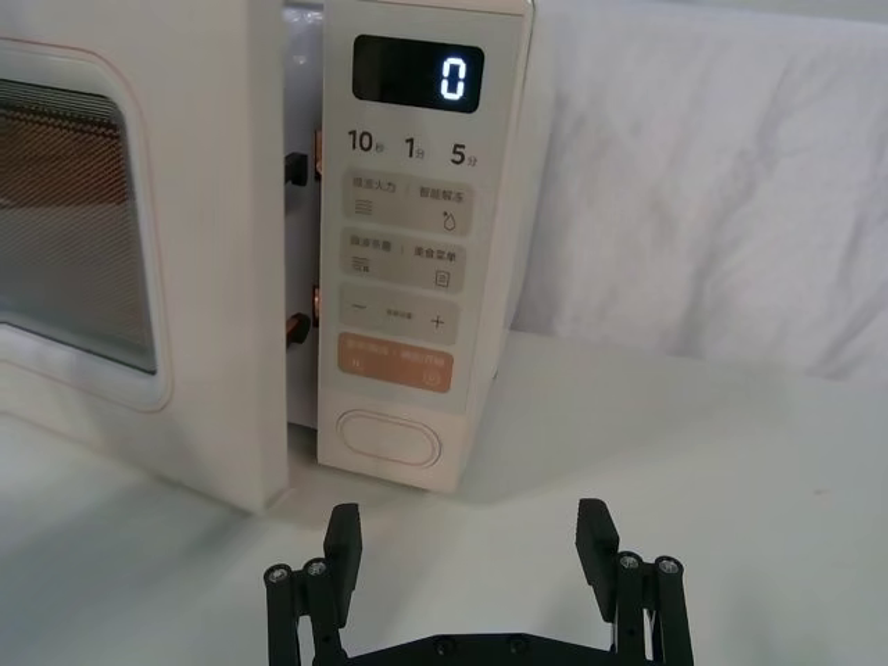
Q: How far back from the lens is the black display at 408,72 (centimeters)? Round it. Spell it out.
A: Twenty-two centimetres.
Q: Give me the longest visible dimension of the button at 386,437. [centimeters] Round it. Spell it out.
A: Six centimetres.
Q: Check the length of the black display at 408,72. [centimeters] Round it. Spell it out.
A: Five centimetres.
